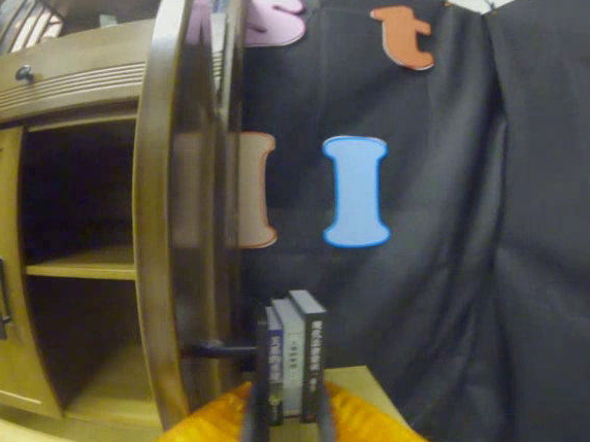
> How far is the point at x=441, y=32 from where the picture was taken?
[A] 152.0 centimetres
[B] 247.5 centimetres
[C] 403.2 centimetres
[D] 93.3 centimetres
D
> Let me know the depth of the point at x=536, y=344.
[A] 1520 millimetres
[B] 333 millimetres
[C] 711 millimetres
C
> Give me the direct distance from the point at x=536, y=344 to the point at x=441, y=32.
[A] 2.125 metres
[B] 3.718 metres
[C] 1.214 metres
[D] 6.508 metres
C
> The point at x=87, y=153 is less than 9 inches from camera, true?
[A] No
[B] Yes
A
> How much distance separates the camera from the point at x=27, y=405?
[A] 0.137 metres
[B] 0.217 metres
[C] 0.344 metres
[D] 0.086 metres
C
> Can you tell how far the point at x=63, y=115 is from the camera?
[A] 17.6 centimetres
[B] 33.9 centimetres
B
